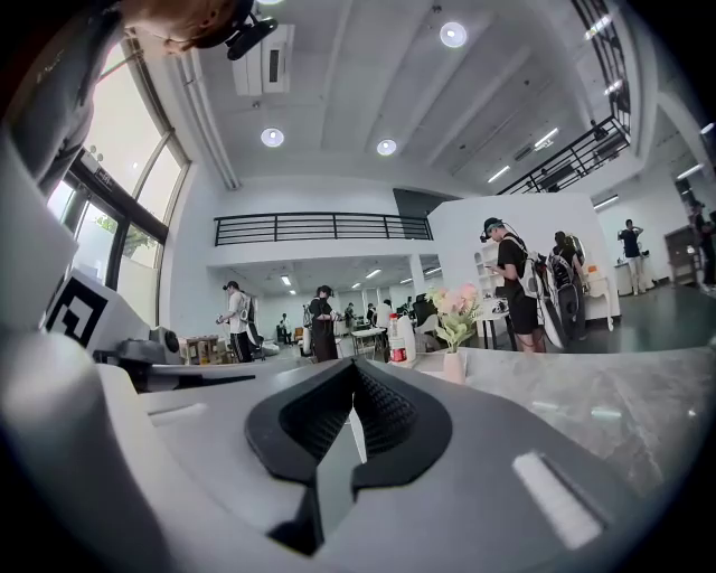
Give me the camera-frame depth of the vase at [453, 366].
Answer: 36.8 cm
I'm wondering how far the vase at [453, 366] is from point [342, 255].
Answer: 372.9 cm
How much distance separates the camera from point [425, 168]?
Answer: 535.1 cm
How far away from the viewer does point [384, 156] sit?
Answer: 497.9 cm
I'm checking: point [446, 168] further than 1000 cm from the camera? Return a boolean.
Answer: False
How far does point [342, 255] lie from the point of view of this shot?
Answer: 395.2 cm
